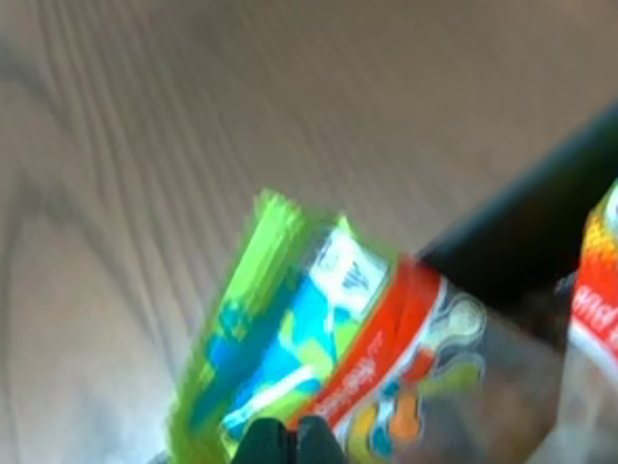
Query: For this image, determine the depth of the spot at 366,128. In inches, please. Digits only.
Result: 8.8
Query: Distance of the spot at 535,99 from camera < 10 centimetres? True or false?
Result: False
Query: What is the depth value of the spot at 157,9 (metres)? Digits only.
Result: 0.283
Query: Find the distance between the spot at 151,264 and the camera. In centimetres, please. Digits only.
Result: 24.7
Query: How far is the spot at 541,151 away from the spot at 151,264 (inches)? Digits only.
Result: 5.5
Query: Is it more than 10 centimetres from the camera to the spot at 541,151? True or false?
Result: True
